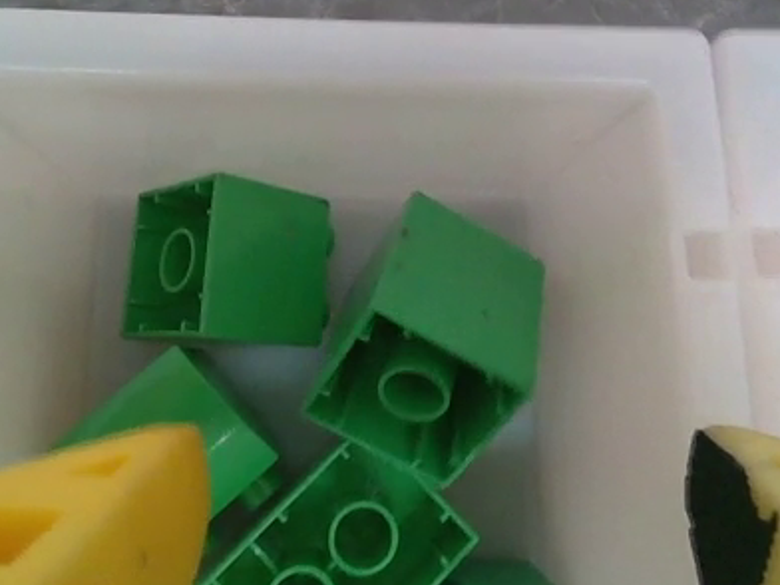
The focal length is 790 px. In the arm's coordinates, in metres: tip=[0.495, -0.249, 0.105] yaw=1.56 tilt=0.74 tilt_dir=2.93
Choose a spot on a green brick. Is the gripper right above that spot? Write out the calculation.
Green brick: pixel (351, 550)
Going straight down, the gripper lands at: (391, 448)
Error right in the picture ≈ -0.006 m
Error up in the picture ≈ -0.019 m
Picture right, in the arm's axes = (cos(yaw), sin(yaw)) = (cos(1.56), sin(1.56)) = (0.011, 1.000)
Picture up, in the arm's axes = (-sin(yaw), cos(yaw)) = (-1.000, 0.011)
Move = error right × picture right + error up × picture up = -0.006 × (0.011, 1.000) + (-0.019) × (-1.000, 0.011) = (0.019, -0.006) m
Target = tip + move = (0.495, -0.249) + (0.019, -0.006) = (0.514, -0.255) m
Distance to move = √(0.019² + (-0.006)²) = 0.01992 m
Lined up (within 0.02 m)? 0.01992 < 0.02, so yes
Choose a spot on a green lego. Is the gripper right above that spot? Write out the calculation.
Green lego: pixel (436, 331)
Going straight down, the gripper lands at: (391, 448)
Error right in the picture ≈ 0.007 m
Error up in the picture ≈ 0.020 m
Picture right, in the arm's axes = (cos(yaw), sin(yaw)) = (cos(1.56), sin(1.56)) = (0.011, 1.000)
Picture up, in the arm's axes = (-sin(yaw), cos(yaw)) = (-1.000, 0.011)
Move = error right × picture right + error up × picture up = 0.007 × (0.011, 1.000) + 0.020 × (-1.000, 0.011) = (-0.020, 0.007) m
Target = tip + move = (0.495, -0.249) + (-0.020, 0.007) = (0.475, -0.242) m
Distance to move = √((-0.020)² + 0.007²) = 0.021 m
Lined up (within 0.02 m)? 0.021 ≥ 0.02, so no
